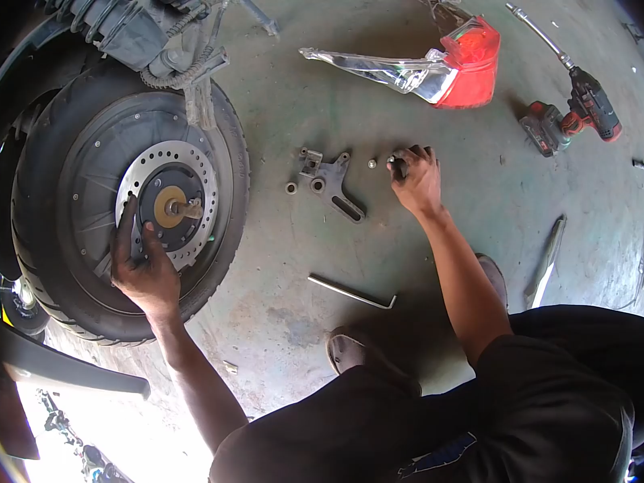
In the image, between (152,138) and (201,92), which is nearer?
(201,92)

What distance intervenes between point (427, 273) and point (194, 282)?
431 millimetres

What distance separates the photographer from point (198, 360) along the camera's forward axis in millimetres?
269

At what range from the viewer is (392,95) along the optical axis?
0.413 m

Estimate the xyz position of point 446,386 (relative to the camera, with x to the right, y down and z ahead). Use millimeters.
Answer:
(295, 344, 464)

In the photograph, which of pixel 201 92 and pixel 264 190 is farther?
pixel 264 190

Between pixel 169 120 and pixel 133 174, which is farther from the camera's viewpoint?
pixel 169 120

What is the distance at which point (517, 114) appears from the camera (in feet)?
1.116

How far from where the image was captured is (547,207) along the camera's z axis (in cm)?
35.9

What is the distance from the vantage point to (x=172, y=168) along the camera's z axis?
0.271 m

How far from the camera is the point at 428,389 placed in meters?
0.473

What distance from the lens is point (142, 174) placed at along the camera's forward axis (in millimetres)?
226

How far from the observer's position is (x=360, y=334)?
19.02 inches

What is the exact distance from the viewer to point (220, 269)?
1.437 feet

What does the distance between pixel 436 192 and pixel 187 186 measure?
0.375 metres

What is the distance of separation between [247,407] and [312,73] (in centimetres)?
86.2

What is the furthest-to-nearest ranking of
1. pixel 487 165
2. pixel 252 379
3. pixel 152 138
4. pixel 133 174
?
pixel 252 379 > pixel 487 165 > pixel 152 138 > pixel 133 174

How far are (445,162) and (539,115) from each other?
235 millimetres

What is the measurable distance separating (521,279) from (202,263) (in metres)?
0.631

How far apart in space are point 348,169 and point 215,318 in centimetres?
46.6

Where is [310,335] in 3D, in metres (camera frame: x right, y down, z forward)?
(-0.026, 0.204, 0.514)

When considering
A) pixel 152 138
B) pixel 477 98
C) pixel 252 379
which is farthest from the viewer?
pixel 252 379

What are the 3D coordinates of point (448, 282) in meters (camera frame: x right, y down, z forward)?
(0.186, 0.059, 0.332)
